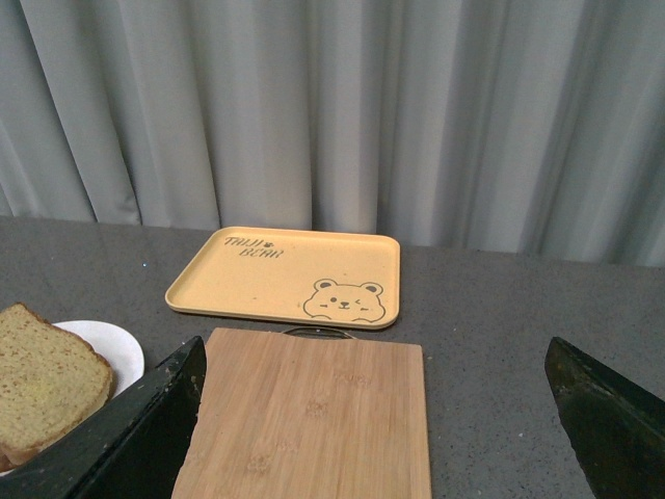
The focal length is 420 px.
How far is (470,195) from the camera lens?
68.9 cm

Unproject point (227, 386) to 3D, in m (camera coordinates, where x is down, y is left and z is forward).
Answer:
(0.132, 0.107, 0.415)

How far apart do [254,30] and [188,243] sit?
354 mm

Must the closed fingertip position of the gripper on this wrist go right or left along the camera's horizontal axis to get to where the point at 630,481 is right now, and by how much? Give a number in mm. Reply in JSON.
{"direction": "right", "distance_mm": 46}

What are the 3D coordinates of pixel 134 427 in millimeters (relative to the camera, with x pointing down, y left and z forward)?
(29, 34, 70)

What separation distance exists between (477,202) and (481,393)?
36.5cm

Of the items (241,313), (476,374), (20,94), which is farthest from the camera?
(20,94)

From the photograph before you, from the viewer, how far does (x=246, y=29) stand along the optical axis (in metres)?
0.548

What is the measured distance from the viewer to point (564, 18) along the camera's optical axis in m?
0.510

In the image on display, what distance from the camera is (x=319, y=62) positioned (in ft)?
1.958

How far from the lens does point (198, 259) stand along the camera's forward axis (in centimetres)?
64.4

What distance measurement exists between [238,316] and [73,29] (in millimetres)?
464

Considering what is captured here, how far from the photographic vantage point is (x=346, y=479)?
0.330 m

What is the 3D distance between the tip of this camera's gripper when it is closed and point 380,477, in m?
0.280

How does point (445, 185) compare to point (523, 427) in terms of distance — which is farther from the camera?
point (445, 185)

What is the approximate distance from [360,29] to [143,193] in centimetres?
46.1

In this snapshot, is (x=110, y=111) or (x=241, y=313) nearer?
(x=241, y=313)

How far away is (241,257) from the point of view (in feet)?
2.167

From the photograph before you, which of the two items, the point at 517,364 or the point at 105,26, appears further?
the point at 105,26

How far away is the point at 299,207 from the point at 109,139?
0.329m

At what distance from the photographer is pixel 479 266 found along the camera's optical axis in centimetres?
64.2

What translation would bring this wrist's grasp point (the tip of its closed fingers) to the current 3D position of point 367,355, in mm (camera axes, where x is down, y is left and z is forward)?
(87, -29, 350)

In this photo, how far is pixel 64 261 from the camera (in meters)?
0.660

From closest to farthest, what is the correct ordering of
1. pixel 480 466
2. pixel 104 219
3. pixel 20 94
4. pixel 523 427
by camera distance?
pixel 480 466 → pixel 523 427 → pixel 20 94 → pixel 104 219

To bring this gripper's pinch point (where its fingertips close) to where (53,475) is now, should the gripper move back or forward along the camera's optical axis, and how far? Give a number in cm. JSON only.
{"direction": "back", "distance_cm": 4.1}

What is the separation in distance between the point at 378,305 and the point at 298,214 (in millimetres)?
240

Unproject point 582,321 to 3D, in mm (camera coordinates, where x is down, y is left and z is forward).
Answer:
(86, -318, 523)
